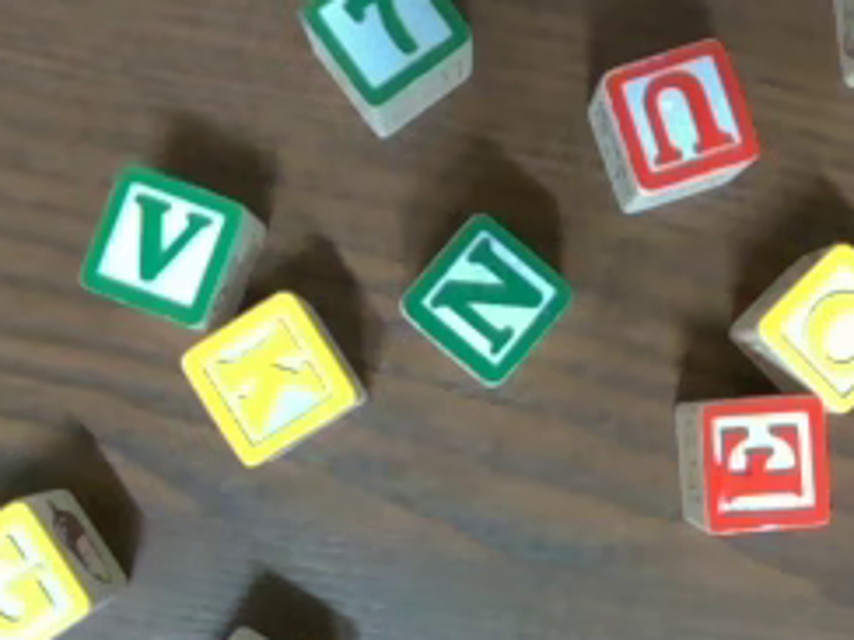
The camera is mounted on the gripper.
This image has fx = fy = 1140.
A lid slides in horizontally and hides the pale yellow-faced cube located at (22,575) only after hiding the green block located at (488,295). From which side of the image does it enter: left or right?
right

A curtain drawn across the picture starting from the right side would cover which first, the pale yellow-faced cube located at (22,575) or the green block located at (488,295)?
the green block

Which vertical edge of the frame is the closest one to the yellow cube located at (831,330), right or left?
right

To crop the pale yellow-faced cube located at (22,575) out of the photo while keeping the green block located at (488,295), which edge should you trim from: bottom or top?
bottom

